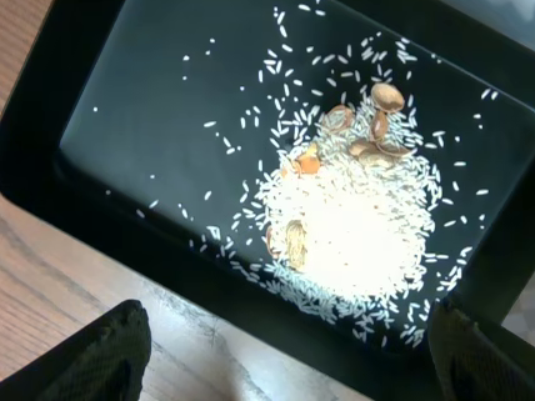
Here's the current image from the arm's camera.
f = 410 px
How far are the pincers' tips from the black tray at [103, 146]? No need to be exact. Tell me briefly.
Looks like 192 millimetres.
